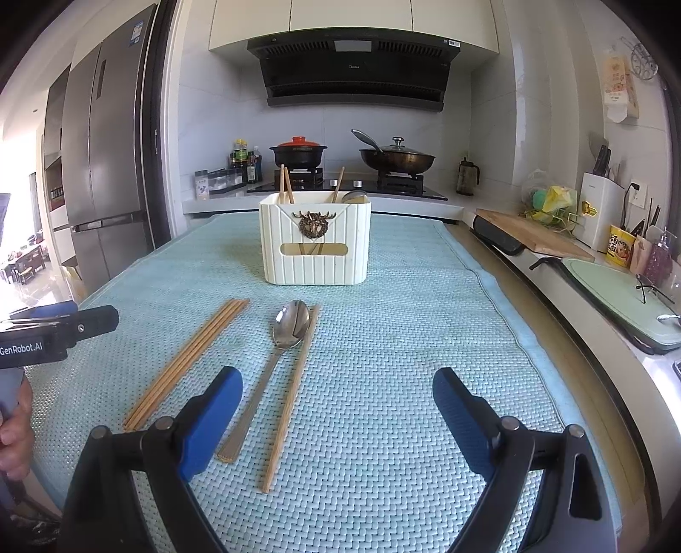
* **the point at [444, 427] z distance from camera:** 7.2 inches
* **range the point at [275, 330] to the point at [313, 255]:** 5.3 inches
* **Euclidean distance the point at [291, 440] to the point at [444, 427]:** 4.9 inches
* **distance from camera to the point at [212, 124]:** 35.7 inches
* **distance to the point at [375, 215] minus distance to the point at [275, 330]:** 19.4 inches
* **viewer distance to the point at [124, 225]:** 33.1 inches
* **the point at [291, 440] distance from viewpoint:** 7.0 inches
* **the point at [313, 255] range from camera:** 14.5 inches
